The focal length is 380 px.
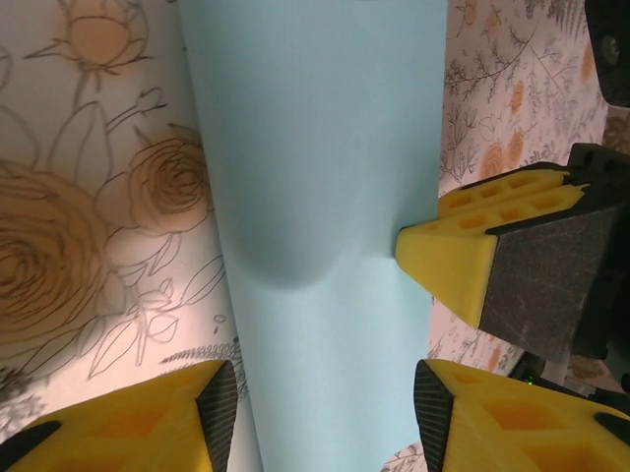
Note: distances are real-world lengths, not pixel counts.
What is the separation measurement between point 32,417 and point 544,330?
15.1cm

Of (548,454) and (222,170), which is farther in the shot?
(222,170)

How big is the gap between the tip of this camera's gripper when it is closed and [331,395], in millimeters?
51

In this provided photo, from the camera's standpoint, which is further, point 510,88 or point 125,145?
point 510,88

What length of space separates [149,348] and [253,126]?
0.070 meters

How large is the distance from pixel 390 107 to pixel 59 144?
0.083 m

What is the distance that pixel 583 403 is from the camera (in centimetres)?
6.6

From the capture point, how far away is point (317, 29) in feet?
0.284

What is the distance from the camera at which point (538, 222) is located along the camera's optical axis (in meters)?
0.115

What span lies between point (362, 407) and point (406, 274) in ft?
0.184

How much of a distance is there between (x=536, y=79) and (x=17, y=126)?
31.7 centimetres

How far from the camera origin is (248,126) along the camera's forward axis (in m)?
0.093

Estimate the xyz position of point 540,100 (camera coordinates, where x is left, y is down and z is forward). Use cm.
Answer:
(-17.4, -10.7, 29.7)

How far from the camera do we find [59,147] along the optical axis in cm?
8.5

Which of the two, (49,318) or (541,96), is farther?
(541,96)

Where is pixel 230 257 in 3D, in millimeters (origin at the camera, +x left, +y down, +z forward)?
(26, 6, 114)

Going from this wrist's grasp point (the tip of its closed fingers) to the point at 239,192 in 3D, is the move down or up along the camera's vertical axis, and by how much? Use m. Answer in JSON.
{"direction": "up", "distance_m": 0.046}

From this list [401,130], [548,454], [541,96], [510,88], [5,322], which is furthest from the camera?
[541,96]

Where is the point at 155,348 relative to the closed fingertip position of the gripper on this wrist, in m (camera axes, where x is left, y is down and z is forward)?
(0.050, -0.001, 0.018)

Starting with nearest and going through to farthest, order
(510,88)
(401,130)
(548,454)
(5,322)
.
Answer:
(548,454) < (5,322) < (401,130) < (510,88)

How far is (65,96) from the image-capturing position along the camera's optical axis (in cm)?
8.3

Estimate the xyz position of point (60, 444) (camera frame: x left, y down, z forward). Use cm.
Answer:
(3.9, 3.1, 5.7)

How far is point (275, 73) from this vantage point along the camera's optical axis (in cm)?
8.7

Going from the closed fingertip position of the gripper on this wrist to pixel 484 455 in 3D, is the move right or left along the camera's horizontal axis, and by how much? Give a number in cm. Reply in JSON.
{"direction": "right", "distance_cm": 2.3}

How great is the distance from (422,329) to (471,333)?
166 millimetres

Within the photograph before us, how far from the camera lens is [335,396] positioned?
0.140 m

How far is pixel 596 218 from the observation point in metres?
0.111
